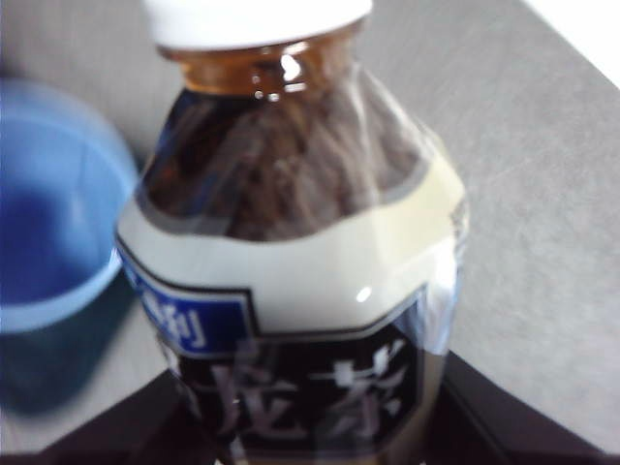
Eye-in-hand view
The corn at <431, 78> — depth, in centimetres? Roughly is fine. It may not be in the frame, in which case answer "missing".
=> missing
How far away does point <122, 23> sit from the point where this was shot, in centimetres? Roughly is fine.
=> 31 cm.
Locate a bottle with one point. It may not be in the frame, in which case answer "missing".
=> <292, 252>
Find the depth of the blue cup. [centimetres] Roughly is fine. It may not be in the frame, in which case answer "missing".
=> 23 cm.
